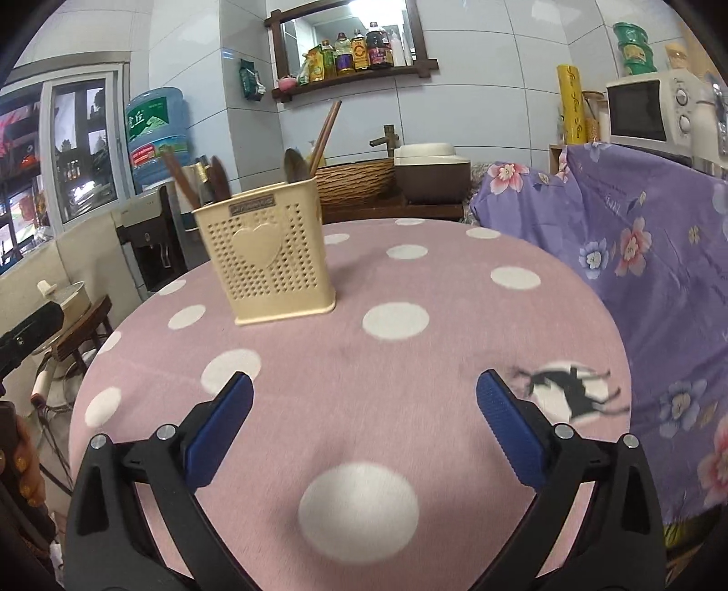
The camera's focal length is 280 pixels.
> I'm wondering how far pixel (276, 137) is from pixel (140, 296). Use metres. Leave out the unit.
0.982
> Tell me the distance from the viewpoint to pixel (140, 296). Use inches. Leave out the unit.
37.3
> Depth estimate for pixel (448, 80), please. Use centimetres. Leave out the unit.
92.4
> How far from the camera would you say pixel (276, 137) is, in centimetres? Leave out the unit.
116.2
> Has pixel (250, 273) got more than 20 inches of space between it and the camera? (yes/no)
No.
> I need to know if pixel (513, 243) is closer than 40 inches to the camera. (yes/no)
Yes.
